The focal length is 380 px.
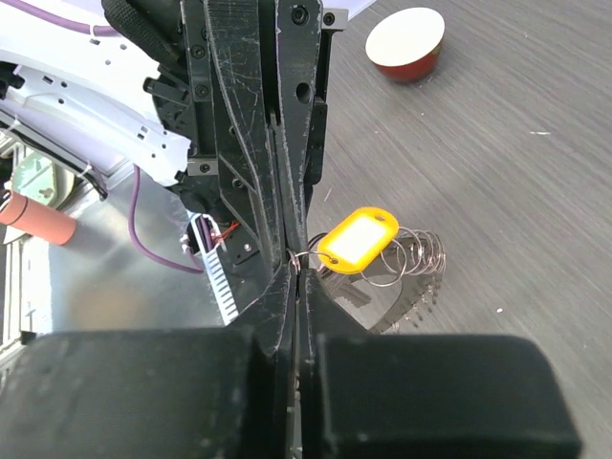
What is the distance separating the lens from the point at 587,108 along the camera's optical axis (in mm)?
464

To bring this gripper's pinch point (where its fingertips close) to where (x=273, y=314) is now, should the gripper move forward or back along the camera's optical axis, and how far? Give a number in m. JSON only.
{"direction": "back", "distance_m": 0.058}

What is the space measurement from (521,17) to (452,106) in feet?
0.588

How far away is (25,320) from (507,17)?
1.009 m

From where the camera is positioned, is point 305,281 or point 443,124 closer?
point 305,281

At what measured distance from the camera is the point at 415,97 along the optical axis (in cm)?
57.6

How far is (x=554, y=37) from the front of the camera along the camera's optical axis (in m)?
0.524

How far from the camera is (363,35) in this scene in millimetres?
676

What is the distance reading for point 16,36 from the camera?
0.304m

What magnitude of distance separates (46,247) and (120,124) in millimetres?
522

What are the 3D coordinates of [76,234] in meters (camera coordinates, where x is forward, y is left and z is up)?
(0.772, 0.481, -0.012)

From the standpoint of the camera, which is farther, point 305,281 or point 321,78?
point 321,78

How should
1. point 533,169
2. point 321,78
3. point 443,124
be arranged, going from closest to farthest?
point 321,78
point 533,169
point 443,124

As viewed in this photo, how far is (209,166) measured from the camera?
216mm

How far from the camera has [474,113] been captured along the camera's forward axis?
52.4 centimetres

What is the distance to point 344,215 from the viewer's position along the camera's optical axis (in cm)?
54.1

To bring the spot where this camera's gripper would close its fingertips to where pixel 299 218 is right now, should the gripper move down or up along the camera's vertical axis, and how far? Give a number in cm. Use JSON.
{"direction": "up", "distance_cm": 2.2}

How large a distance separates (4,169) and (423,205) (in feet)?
3.917

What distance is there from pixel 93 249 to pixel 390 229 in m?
0.727

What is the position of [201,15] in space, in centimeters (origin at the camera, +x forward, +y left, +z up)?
(16.3, 4.7, 9.4)

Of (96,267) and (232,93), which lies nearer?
(232,93)

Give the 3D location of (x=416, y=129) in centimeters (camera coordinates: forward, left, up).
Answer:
(55.1, -16.1, 14.7)

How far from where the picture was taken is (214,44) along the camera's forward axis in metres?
0.155

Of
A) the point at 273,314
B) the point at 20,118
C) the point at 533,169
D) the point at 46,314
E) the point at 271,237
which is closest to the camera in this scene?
the point at 273,314

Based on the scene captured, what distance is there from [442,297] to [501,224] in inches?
4.52

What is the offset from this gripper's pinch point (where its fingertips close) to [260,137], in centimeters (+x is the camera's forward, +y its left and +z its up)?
(1.1, 1.7, 5.7)

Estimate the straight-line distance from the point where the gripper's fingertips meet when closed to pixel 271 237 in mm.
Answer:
20
